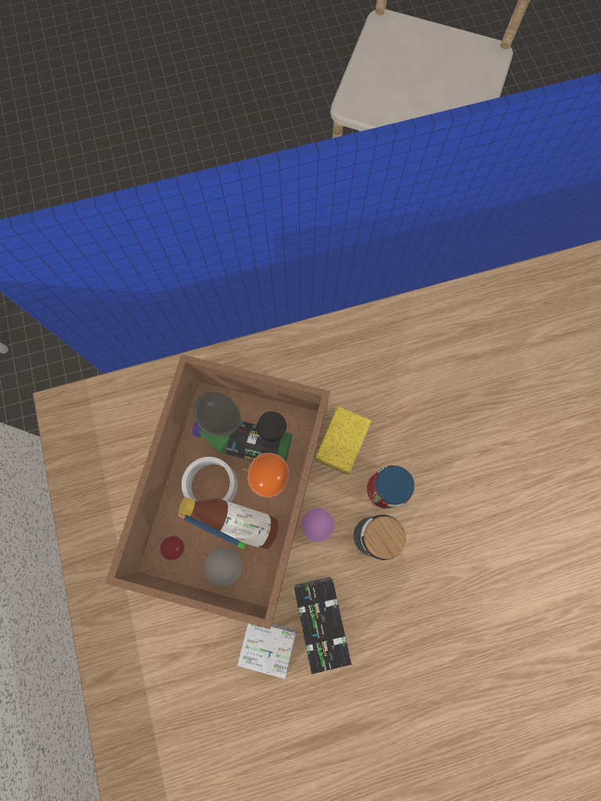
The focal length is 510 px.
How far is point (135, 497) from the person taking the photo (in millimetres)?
808

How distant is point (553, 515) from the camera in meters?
0.918

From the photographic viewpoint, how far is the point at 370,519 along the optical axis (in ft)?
2.591

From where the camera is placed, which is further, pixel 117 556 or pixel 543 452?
pixel 543 452

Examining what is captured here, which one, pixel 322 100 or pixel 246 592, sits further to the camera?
pixel 322 100

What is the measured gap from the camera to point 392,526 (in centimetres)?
76.8

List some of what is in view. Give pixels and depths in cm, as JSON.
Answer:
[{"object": "ball", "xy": [318, 525], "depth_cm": 85.8}, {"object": "bowl", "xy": [217, 414], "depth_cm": 89.3}]

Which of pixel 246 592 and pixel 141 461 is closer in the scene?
pixel 246 592

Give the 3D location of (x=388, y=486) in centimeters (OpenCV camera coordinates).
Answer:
(14.3, 13.9, 82.7)

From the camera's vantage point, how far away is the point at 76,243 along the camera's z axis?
0.914 m

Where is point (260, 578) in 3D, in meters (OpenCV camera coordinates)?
(-0.070, 0.310, 0.889)

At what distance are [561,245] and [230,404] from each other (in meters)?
1.231

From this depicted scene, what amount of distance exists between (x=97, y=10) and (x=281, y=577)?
2436 mm

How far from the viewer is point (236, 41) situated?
206.5 cm

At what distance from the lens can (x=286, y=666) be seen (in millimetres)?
831

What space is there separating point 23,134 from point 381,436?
1.910 metres

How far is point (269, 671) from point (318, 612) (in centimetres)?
13.2

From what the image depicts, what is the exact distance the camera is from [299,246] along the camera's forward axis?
3.735ft
